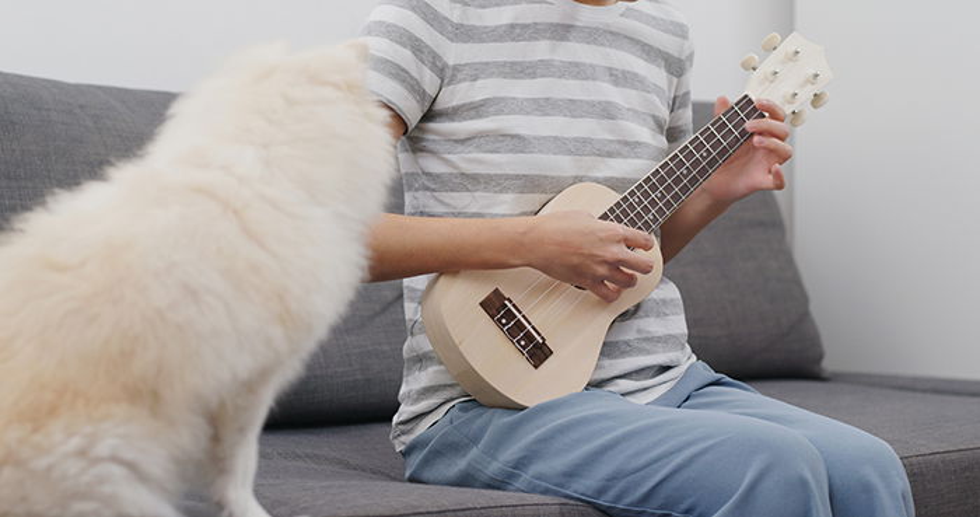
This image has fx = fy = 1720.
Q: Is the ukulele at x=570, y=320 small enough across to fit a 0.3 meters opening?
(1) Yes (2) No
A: 1
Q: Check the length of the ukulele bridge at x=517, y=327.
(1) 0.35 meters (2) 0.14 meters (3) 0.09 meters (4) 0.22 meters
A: 3
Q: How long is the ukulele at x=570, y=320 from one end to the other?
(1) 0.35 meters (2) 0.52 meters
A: 2
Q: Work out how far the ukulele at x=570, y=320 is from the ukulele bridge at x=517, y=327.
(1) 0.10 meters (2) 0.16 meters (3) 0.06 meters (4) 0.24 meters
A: 3
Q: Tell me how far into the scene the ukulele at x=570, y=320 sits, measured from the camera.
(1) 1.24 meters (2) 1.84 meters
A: 2
